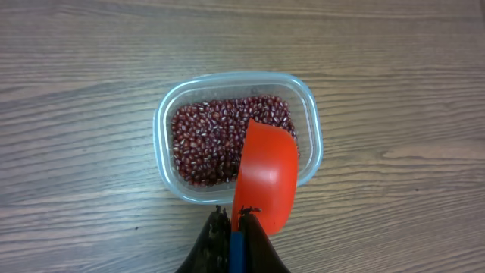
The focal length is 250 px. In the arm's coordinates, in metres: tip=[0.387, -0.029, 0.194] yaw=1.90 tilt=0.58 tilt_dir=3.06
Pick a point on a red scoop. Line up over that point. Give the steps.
Red scoop: pixel (264, 178)
Where the gripper would land: (201, 184)
Offset right in the picture ≈ 0.014 m
Offset up in the picture ≈ 0.017 m
Picture right, in the arm's axes = (cos(yaw), sin(yaw)) = (cos(1.90), sin(1.90)) = (-0.323, 0.946)
Picture up, in the arm's axes = (-sin(yaw), cos(yaw)) = (-0.946, -0.323)
Move = offset right × picture right + offset up × picture up = 0.014 × (-0.323, 0.946) + 0.017 × (-0.946, -0.323) = (-0.021, 0.008) m
New position = tip + move = (0.387, -0.029) + (-0.021, 0.008) = (0.366, -0.021) m
Length of the move = √((-0.021)² + 0.008²) = 0.022 m
Already lined up (within 0.02 m)? 0.022 ≥ 0.02, so no
